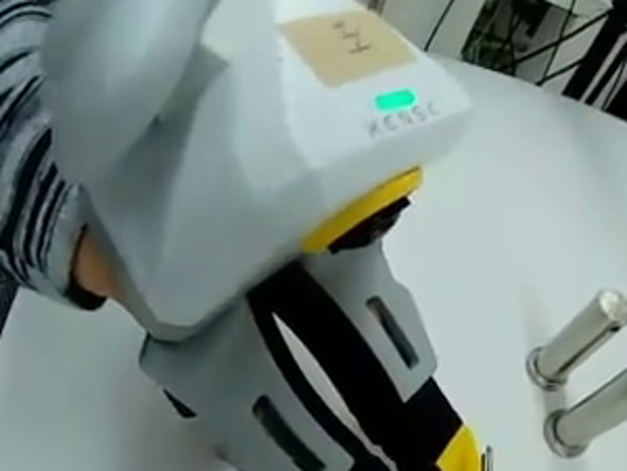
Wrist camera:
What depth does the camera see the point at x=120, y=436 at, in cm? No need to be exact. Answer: About 17 centimeters from the camera.
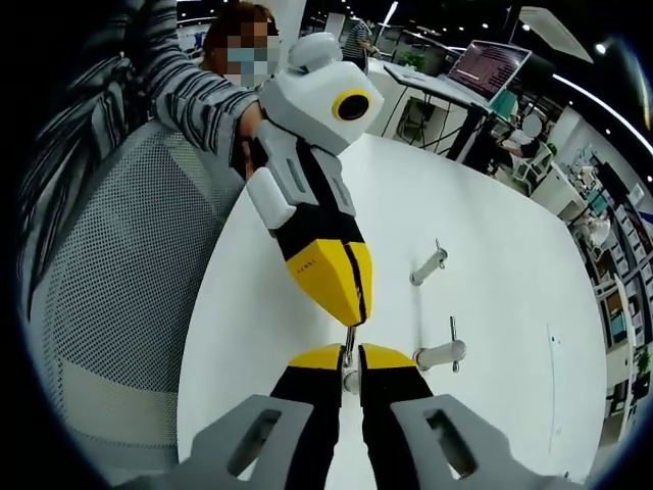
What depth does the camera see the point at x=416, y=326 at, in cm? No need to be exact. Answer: About 22 centimeters from the camera.
